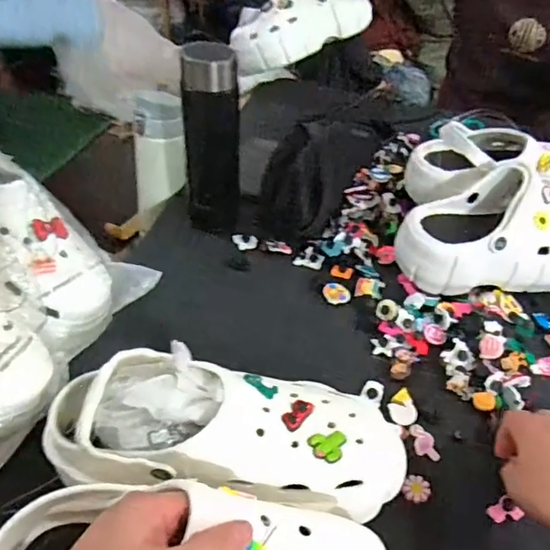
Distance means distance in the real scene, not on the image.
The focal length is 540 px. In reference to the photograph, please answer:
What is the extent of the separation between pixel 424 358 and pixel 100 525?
0.361m

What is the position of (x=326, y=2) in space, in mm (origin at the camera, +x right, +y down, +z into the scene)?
(88, -455, 946)

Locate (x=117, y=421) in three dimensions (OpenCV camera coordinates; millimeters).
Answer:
(-108, 101, 376)

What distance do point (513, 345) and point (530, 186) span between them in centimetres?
17.6

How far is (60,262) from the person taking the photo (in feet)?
1.686

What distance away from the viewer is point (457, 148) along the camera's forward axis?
0.655m

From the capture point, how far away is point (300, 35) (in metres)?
0.950

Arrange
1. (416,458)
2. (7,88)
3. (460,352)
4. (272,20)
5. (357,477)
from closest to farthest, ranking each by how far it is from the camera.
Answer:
(357,477) < (416,458) < (460,352) < (272,20) < (7,88)

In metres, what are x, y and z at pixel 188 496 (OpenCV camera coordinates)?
(-0.050, 0.130, 0.312)

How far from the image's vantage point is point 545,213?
0.592 meters

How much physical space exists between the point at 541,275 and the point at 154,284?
0.436 meters

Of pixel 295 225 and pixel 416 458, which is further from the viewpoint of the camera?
pixel 295 225

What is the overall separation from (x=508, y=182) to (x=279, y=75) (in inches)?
24.13

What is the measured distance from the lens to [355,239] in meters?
0.680

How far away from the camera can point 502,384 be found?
514 millimetres

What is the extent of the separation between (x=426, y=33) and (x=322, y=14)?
157.9 cm

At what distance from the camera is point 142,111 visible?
0.693 m

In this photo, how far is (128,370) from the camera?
1.348ft

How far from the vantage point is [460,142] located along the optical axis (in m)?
0.650

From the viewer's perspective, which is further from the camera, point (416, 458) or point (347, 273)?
point (347, 273)

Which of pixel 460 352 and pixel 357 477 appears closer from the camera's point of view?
pixel 357 477

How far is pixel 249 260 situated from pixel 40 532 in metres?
0.381

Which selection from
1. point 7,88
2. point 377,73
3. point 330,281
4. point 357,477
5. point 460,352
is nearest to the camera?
point 357,477
